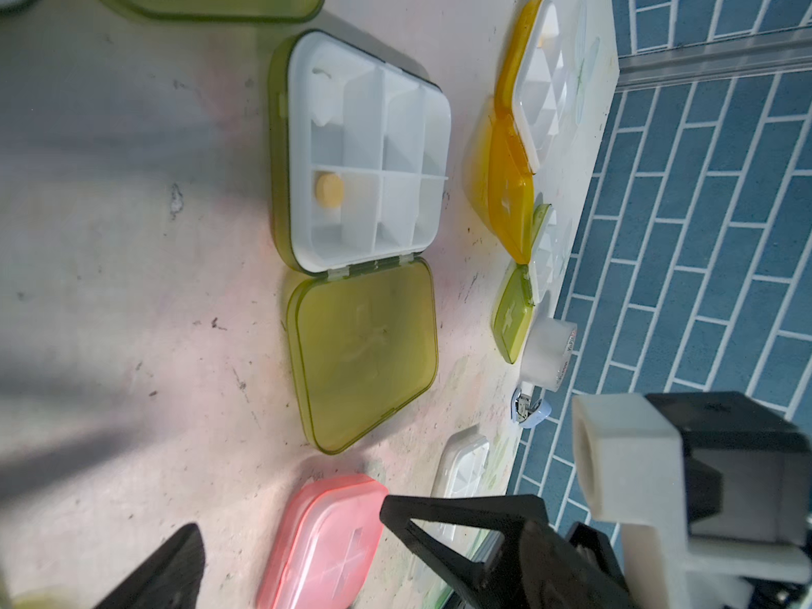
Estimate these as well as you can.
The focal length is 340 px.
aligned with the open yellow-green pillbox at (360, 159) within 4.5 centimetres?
no

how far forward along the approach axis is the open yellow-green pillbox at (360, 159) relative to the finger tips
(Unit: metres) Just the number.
0.084

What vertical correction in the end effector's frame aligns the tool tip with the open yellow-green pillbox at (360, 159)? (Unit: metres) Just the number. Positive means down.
-0.083

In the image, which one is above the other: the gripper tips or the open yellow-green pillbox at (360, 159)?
the open yellow-green pillbox at (360, 159)

